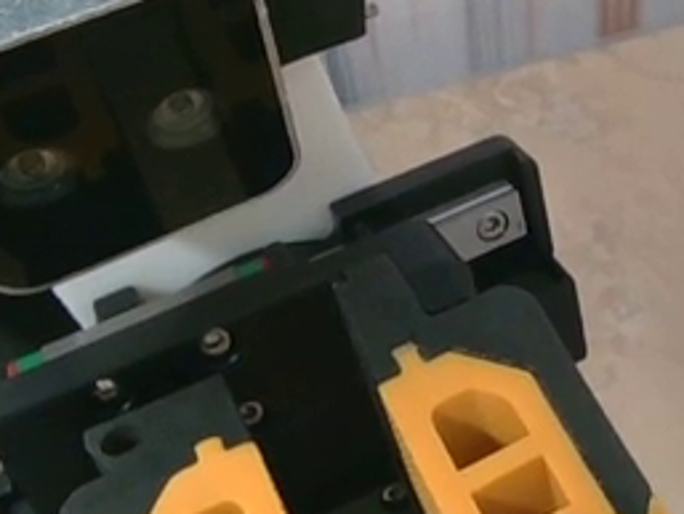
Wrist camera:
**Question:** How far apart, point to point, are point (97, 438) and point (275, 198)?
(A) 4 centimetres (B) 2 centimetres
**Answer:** (A)

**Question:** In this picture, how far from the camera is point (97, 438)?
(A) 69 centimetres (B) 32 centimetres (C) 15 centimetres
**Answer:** (C)

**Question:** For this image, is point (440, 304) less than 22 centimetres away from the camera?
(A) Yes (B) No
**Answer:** (A)

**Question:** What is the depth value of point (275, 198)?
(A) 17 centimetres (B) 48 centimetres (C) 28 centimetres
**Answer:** (A)

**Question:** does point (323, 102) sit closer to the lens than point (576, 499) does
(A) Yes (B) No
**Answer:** (B)

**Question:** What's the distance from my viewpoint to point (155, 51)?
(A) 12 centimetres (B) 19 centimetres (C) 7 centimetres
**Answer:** (A)

